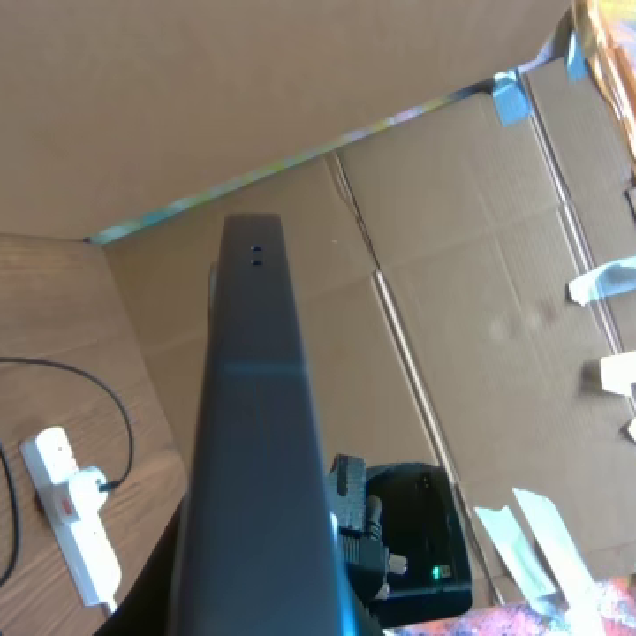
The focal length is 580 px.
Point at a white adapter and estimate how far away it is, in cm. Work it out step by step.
Location: (66, 484)
Endpoints: (48, 430), (116, 591)
Size in the image = sqrt((116 - 48)**2 + (591 - 430)**2) = 175 px
Physical size ~ 20.7 cm
Depth = focal length * physical size / size in the image = 580 * 20.7 / 175 = 68.6 cm
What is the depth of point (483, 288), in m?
0.917
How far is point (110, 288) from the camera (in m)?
1.007
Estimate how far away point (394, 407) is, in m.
0.958
